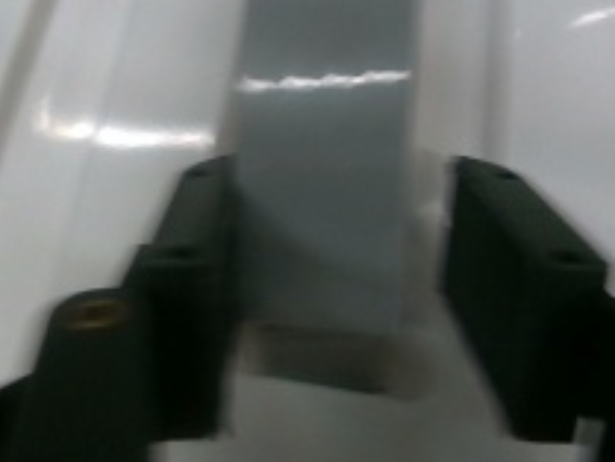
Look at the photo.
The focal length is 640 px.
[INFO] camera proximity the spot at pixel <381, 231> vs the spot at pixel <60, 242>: spot at pixel <381, 231>
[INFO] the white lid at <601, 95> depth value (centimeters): 13
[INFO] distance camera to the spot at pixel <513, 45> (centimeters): 14
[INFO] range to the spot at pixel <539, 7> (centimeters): 14
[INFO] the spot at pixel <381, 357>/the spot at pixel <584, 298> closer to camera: spot at pixel <584, 298>
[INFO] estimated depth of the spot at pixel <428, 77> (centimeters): 13
